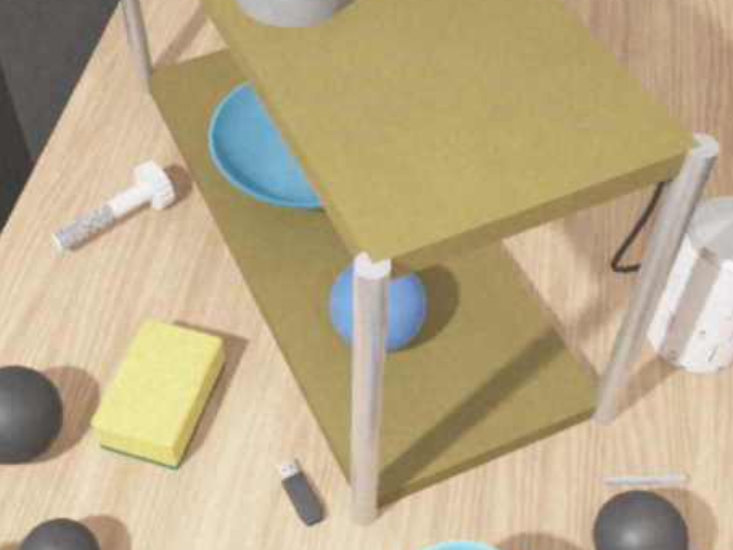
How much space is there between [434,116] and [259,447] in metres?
0.287

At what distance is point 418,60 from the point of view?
1.897 ft

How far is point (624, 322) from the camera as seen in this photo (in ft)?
2.156

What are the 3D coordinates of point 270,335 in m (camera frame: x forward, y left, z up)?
(0.783, 0.071, -0.045)

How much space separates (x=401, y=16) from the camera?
601 millimetres

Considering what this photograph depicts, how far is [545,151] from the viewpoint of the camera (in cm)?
53.6

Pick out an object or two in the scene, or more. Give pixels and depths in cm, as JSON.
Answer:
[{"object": "USB stick", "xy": [301, 494], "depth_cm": 69.5}, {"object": "sponge", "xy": [159, 394], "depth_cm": 70.8}, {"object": "ball", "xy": [642, 534], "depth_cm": 63.5}]

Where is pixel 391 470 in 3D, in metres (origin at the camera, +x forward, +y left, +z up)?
(0.697, -0.016, -0.128)

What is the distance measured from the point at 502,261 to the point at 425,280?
6.2 cm

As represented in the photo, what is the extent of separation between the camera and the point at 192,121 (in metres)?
0.897

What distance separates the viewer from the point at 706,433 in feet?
2.429

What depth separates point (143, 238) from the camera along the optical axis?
83.8 centimetres

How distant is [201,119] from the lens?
2.946 feet
